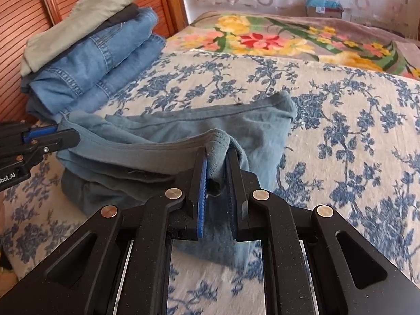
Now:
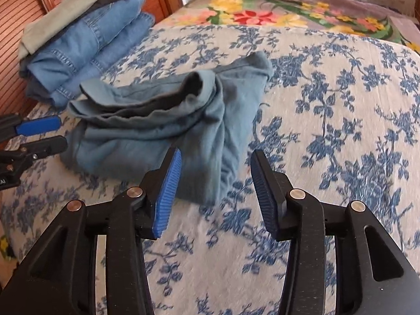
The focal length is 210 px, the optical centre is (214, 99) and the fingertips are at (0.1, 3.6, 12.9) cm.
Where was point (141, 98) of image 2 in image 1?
[155, 134]
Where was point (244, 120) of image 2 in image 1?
[270, 167]
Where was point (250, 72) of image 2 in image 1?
[275, 114]
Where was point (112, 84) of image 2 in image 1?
[120, 112]
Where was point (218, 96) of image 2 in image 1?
[242, 141]
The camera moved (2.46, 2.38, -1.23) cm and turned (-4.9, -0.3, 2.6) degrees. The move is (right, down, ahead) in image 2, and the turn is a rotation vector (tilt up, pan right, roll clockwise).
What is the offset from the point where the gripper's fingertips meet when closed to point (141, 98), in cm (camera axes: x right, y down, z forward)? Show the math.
In image 1: (155, 134)
Lens distortion: too large to triangulate
Depth by eye ≈ 24.4 cm
Right of the camera ≈ -8.9 cm
Down from the camera ≈ -0.2 cm
Offset = (right, down, depth) - fingertips = (-8.9, -0.2, 24.4) - (0.1, 3.6, 12.9) = (-9.0, -3.8, 11.5) cm
Between the fingers? no
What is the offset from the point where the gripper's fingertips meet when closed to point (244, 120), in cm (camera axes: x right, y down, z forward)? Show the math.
In image 1: (270, 167)
Lens distortion: too large to triangulate
Depth by eye ≈ 18.2 cm
Right of the camera = (x - centre x) * depth / focal length = (244 - 214) * 18.2 / 210 = 2.6 cm
Down from the camera = (y - centre y) * depth / focal length = (120 - 99) * 18.2 / 210 = 1.8 cm
Offset = (right, down, depth) - fingertips = (2.6, 1.8, 18.2) - (0.1, 3.6, 12.9) = (2.5, -1.8, 5.3) cm
Between the fingers? no
